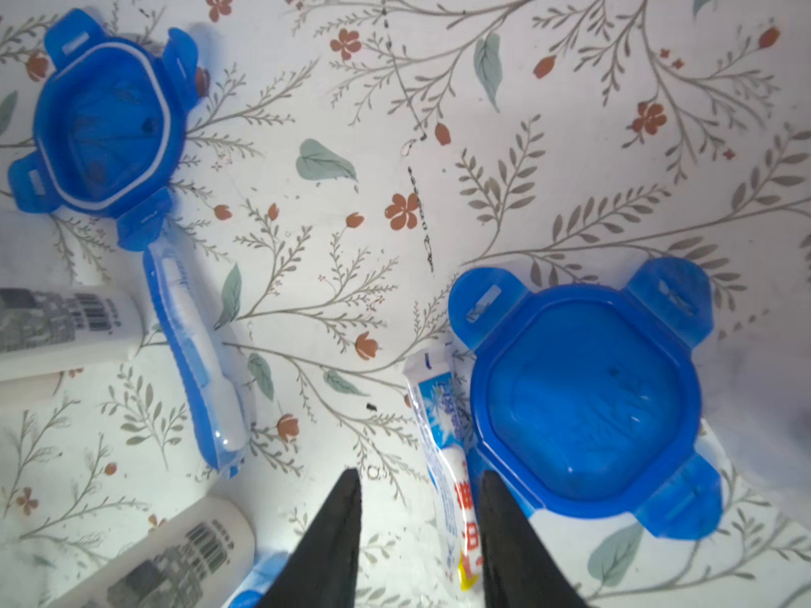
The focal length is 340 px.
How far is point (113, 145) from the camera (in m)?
0.181
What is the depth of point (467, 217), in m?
0.152
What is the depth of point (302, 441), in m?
0.163
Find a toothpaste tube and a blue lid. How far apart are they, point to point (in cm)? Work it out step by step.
Toothpaste tube: at (429, 372), depth ≈ 13.9 cm
Blue lid: at (584, 381), depth ≈ 14.0 cm
Difference in the image plane ≈ 6.4 cm
Depth difference = 14.0 − 13.9 = 0.1 cm
Total distance = √(difference in the image plane² + depth difference²) = √(6.4² + 0.1²) = 6.4 cm
